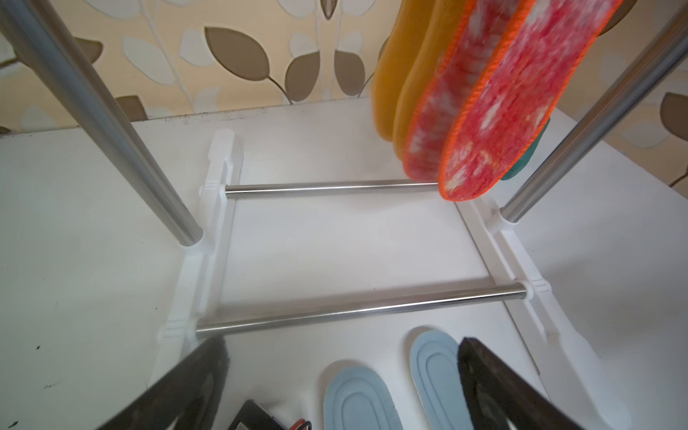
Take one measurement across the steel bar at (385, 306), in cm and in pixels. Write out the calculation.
Physical size ≈ 34.0 cm
Edge pixels: (196, 329), (526, 290)
Size in the image = √((526 - 196)² + (329 - 290)²) = 332 px
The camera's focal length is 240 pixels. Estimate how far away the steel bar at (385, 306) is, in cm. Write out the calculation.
Depth = focal length · physical size / size in the image = 240 · 34.0 / 332 = 24.6 cm
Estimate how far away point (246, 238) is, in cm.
31.1
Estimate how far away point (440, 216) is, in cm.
36.1
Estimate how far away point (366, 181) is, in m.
0.370
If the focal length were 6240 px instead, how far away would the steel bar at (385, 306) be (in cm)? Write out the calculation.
Depth = focal length · physical size / size in the image = 6240 · 34.0 / 332 = 639.0 cm
